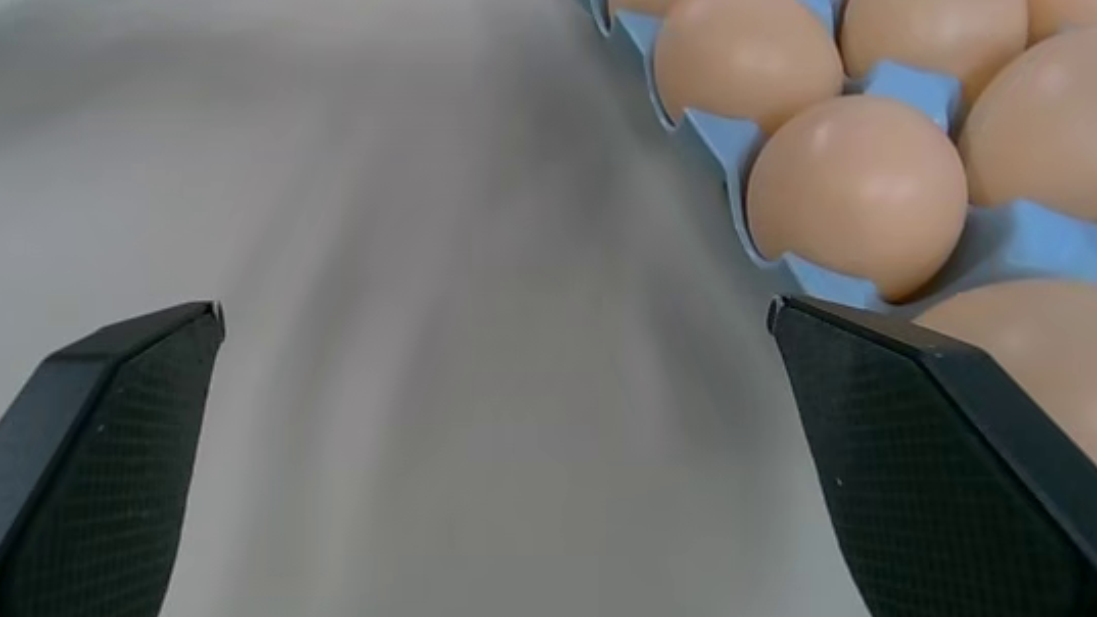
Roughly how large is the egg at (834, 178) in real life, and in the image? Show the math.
Actual size ≈ 4.1 cm
Edge pixels: (760, 152), (964, 225)
Size in the image = sqrt((964 - 760)^2 + (225 - 152)^2) = 217 px
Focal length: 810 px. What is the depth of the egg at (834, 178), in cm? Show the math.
Depth = focal length * actual size / size in the image = 810 * 4.1 / 217 = 15.3 cm
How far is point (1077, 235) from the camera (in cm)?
14.9
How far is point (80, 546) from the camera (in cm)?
6.4
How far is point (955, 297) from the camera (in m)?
0.144
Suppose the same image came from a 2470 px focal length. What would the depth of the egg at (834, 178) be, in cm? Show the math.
Depth = focal length * actual size / size in the image = 2470 * 4.1 / 217 = 46.7 cm
